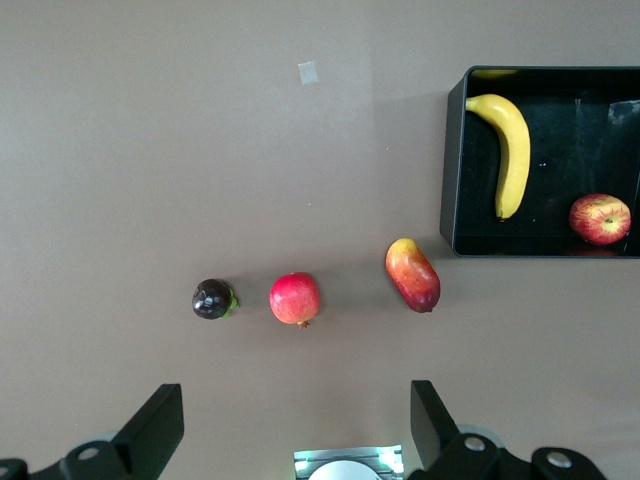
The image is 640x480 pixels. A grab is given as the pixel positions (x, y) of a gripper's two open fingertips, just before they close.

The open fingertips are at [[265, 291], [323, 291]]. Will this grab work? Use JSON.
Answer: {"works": true}

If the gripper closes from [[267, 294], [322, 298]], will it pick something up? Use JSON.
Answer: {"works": true}

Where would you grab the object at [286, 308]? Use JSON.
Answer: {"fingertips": [[266, 290], [323, 305]]}

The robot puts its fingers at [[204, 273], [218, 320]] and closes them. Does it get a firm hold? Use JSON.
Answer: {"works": true}

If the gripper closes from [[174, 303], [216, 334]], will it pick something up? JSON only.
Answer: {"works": false, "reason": "misses"}

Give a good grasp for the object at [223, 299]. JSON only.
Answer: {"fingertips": [[193, 280], [234, 313]]}

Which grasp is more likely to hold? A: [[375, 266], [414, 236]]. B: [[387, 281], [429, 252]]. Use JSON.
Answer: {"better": "B", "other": "slips"}

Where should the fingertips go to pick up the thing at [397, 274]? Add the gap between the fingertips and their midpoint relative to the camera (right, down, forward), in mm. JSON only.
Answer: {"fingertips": [[395, 293], [435, 264]], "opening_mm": 76, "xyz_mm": [142, 54, 598]}

